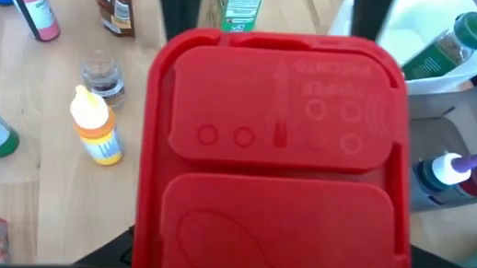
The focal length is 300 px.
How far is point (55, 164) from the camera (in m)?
0.314
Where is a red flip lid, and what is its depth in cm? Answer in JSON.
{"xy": [273, 170], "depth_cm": 5.3}
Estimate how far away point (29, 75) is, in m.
0.347
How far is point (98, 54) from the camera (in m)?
0.304
